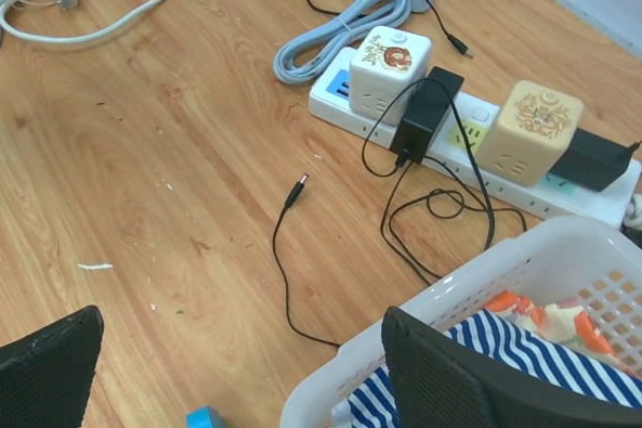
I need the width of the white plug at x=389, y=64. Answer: 5.5 cm.
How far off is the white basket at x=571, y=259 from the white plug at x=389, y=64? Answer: 20.9 cm.
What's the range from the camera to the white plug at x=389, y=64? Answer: 39.4 cm.
